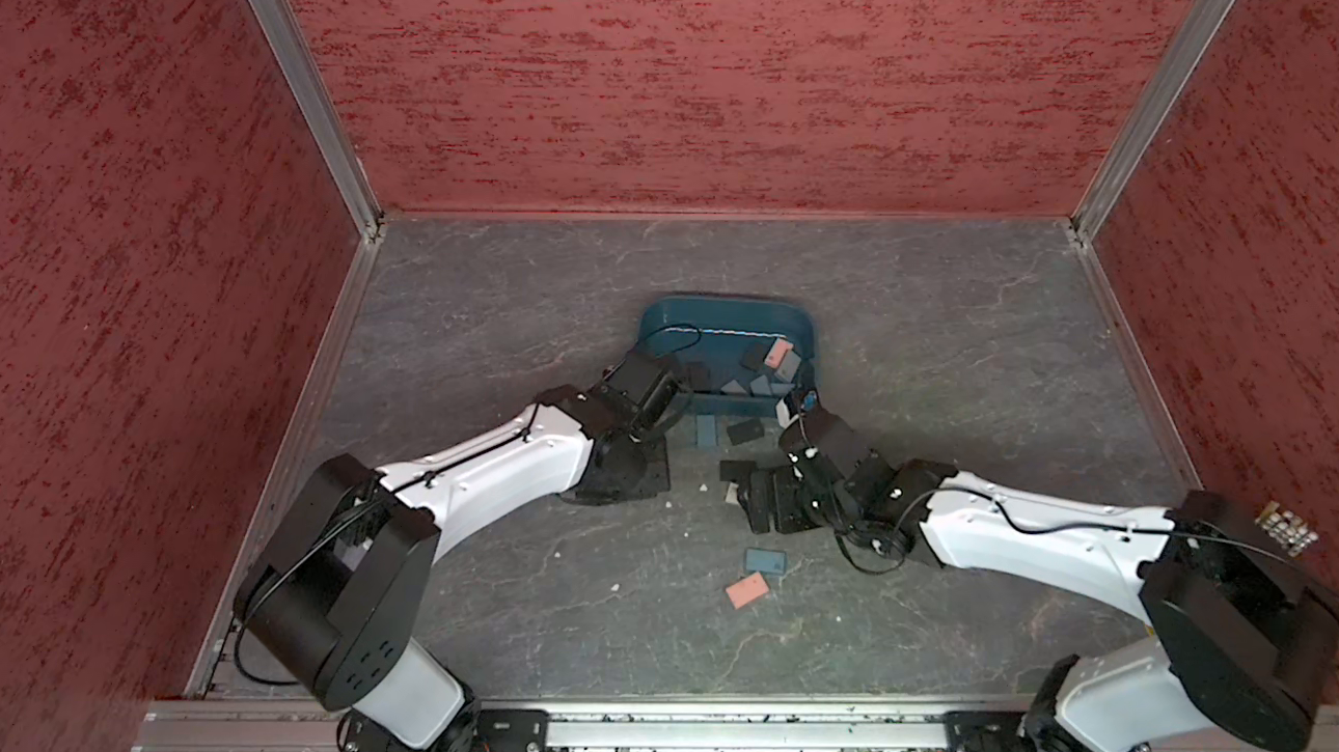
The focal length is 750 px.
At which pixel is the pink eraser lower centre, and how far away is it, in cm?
(753, 588), 85.4 cm
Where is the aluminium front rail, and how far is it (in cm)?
(595, 750), 76.9 cm
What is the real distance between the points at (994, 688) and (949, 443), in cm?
29.3
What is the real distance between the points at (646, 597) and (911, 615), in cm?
30.1
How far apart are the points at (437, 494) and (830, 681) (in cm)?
52.3
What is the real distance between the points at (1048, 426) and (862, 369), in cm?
25.2
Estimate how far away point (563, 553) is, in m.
0.887
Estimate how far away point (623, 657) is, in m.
0.815
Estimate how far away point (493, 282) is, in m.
1.148
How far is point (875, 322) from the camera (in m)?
1.109
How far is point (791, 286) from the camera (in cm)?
114.5
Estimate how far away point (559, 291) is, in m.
1.141
